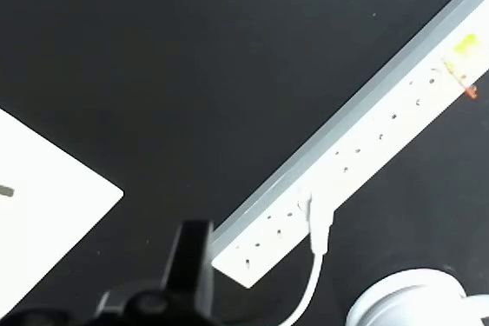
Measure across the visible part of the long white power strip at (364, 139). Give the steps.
True span ≈ 6.3 cm
Edge pixels: (337, 111), (386, 162)
Apparent span = sqrt((386 - 337)^2 + (162 - 111)^2) = 71 px
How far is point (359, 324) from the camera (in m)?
0.687
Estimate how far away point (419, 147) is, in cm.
59.6
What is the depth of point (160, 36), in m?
0.497
